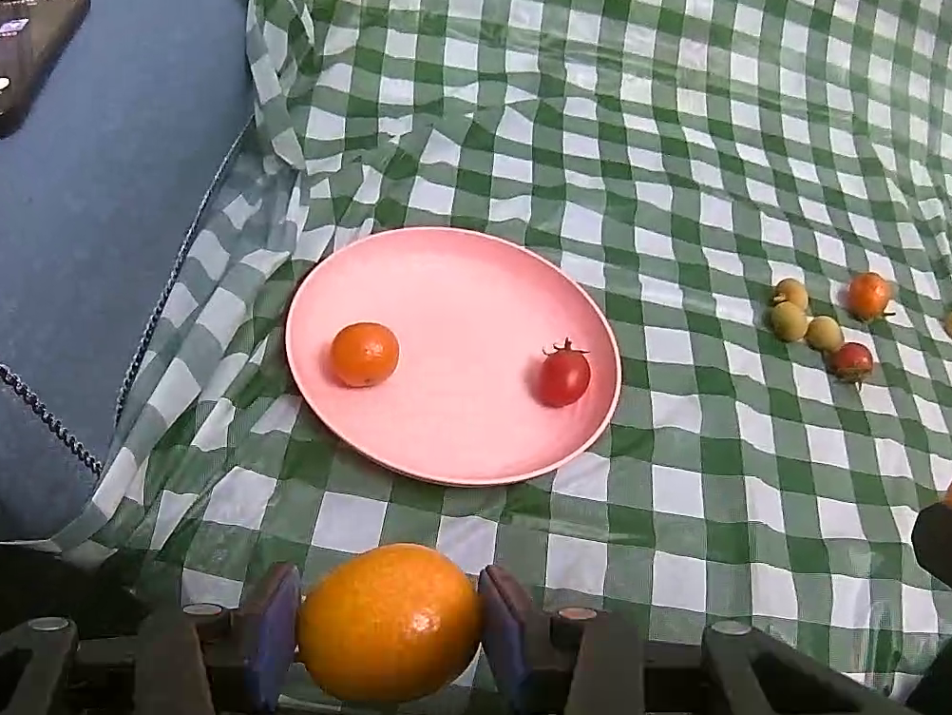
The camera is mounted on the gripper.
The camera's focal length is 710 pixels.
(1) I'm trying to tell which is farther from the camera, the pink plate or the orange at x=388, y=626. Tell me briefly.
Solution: I think the pink plate.
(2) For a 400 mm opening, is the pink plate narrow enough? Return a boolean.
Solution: True
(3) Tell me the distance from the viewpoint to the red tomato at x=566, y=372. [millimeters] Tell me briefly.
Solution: Its depth is about 400 mm.
